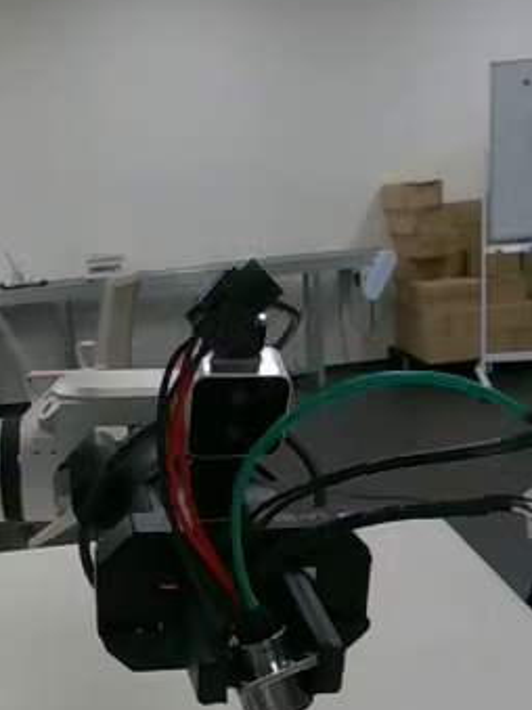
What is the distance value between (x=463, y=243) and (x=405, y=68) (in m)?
1.048

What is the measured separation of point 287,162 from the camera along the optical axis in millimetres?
4992

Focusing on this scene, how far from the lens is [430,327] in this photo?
4890 millimetres

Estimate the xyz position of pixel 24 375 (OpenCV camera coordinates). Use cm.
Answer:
(-142.8, 12.3, 479.5)

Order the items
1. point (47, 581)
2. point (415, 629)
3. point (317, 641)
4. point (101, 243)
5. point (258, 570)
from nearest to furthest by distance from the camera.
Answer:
point (317, 641) → point (258, 570) → point (415, 629) → point (47, 581) → point (101, 243)

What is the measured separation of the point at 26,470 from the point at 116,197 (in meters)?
4.531

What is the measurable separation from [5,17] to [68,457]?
4.763 metres

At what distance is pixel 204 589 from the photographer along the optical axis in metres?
0.315

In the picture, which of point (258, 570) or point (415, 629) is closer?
point (258, 570)

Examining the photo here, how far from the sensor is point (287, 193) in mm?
5013

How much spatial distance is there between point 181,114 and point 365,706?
451.6cm

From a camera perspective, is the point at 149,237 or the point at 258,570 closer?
the point at 258,570

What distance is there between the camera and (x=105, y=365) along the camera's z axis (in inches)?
107.56

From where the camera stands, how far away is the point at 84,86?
187.78 inches

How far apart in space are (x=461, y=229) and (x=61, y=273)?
7.686 feet

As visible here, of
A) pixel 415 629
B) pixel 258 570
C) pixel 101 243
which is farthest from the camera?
pixel 101 243

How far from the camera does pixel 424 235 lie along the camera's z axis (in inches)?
197.77

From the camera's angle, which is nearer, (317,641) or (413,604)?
(317,641)

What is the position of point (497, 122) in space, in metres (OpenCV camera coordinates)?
(1.189, -1.186, 4.608)

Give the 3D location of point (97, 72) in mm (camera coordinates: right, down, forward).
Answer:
(-948, -1561, 4769)

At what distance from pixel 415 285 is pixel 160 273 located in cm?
147.8

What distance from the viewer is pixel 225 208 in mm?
4962

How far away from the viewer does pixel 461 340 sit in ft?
16.228
